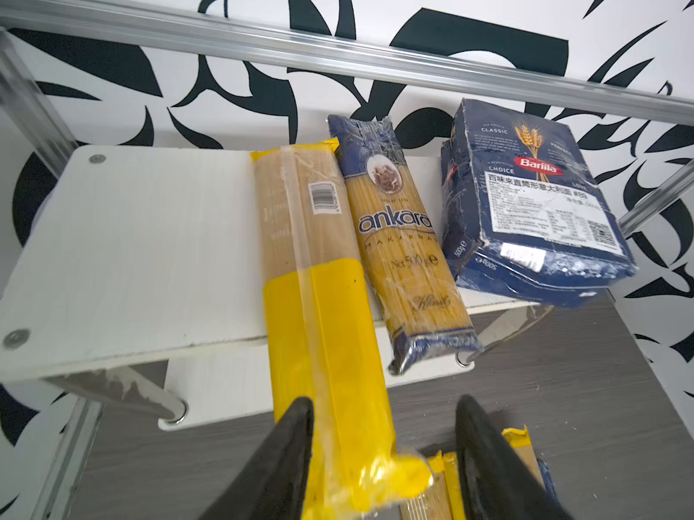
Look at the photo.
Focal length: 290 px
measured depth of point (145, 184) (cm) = 28
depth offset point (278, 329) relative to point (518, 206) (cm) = -3
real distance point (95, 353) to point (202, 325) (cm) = 6
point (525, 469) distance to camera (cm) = 7
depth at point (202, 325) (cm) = 22
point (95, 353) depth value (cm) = 21
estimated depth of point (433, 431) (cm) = 52
